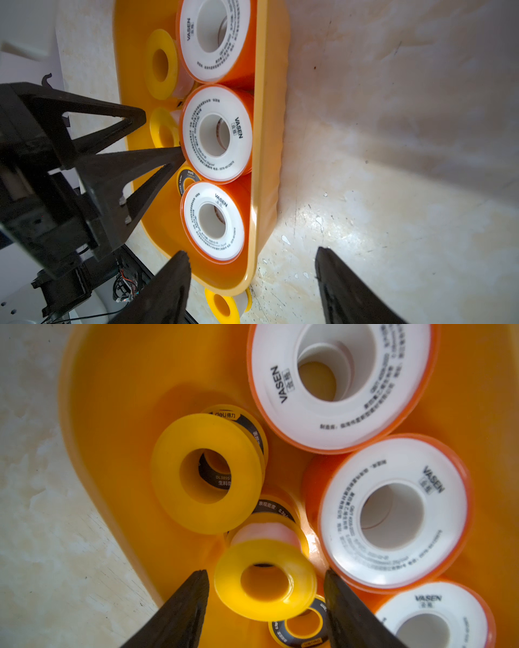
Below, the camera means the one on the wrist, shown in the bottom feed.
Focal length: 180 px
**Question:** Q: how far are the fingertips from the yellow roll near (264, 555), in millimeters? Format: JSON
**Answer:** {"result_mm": 19}

